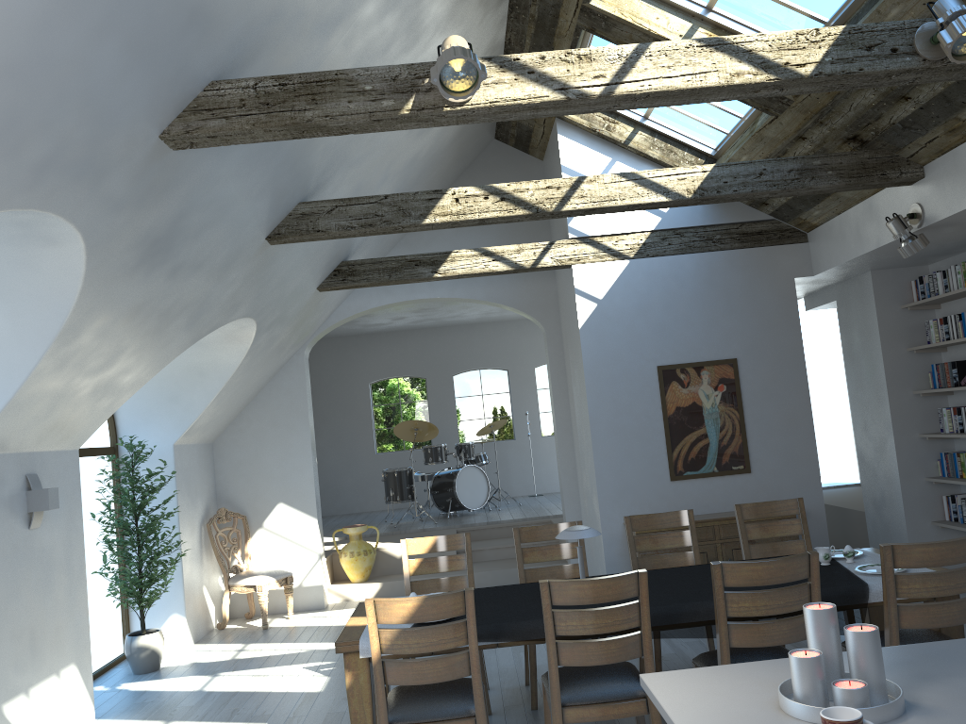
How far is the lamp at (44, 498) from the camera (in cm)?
503.3
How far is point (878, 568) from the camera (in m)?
4.287
